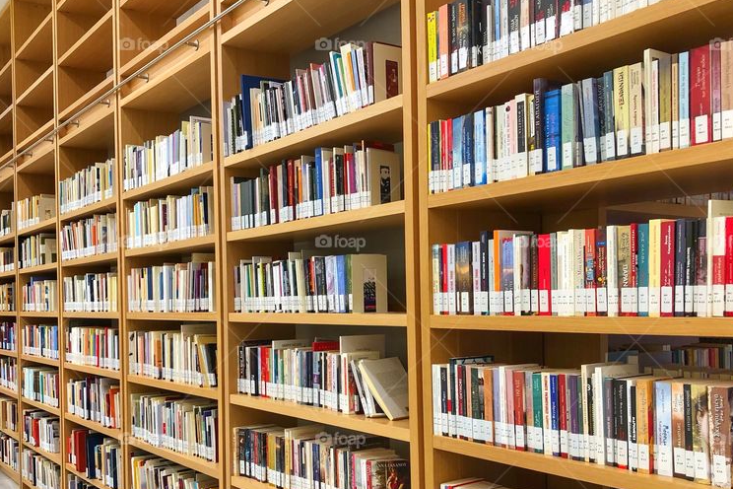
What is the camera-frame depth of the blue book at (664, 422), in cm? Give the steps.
Edge pixels: (662, 380), (663, 475)
Actual span parallel to the image plane ≈ 21.9 cm
Apparent span = √((663 − 662)² + (475 − 380)²) = 95 px
Focal length ≈ 690 px
Distance = focal length × actual span / apparent span = 690 × 21.9 / 95 = 159.1 cm
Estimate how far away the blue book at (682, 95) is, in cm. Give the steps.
Edge pixels: (680, 52), (681, 148)
Actual span parallel to the image plane ≈ 21.4 cm
Apparent span = √((681 − 680)² + (148 − 52)²) = 96 px
Distance = focal length × actual span / apparent span = 690 × 21.4 / 96 = 153.8 cm
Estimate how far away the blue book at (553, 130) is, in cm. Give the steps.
Edge pixels: (552, 89), (552, 171)
Actual span parallel to the image plane ≈ 21.5 cm
Apparent span = 171 − 89 = 82 px
Distance = focal length × actual span / apparent span = 690 × 21.5 / 82 = 180.9 cm
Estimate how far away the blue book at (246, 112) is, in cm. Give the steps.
Edge pixels: (279, 79), (246, 148)
Actual span parallel to the image plane ≈ 33.4 cm
Apparent span = √((279 − 246)² + (148 − 79)²) = 76 px
Distance = focal length × actual span / apparent span = 690 × 33.4 / 76 = 303.2 cm
